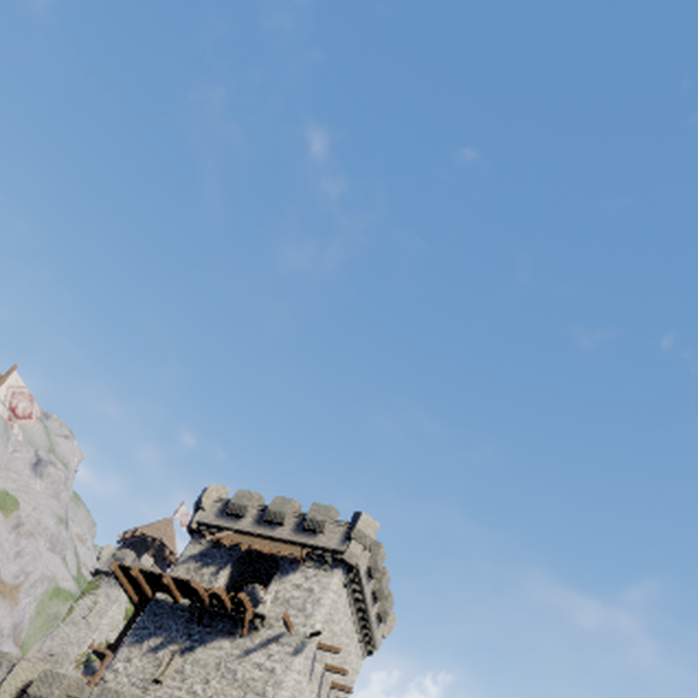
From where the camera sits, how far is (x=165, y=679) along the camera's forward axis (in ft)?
112

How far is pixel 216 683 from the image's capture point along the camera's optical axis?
33666mm

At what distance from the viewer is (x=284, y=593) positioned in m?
37.5

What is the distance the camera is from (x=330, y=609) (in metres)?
37.0

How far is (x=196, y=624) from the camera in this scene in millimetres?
36737

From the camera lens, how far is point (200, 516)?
139 feet

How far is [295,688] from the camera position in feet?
110

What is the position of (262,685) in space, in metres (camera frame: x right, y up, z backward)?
(-4.31, -16.85, -33.16)

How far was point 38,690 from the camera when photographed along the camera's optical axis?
28064mm

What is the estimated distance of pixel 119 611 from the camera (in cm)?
7623

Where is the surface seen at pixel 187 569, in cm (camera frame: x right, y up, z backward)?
(-924, -1294, -3989)

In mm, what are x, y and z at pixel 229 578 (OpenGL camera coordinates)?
(-6816, -13366, -39427)
